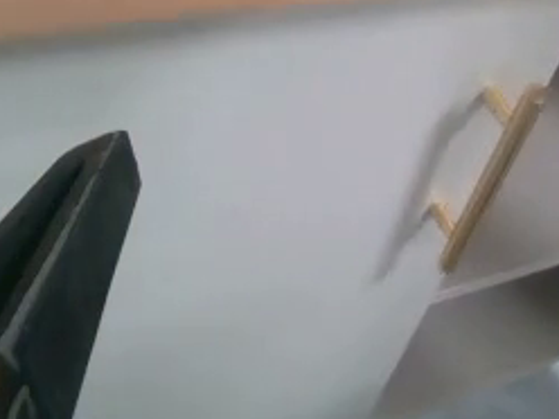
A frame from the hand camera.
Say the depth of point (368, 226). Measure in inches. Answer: 15.5 inches
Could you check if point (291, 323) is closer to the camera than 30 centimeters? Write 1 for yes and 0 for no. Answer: 0
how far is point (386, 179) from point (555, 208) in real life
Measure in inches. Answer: 13.1 inches
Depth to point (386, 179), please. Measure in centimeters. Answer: 36.2 centimeters
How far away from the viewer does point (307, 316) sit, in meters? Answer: 0.454 meters
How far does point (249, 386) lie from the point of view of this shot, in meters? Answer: 0.509 meters
